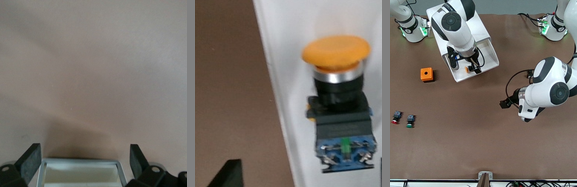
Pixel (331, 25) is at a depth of 0.184 m.
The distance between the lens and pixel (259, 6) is 0.184 m.
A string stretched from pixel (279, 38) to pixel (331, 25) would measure 0.035 m.
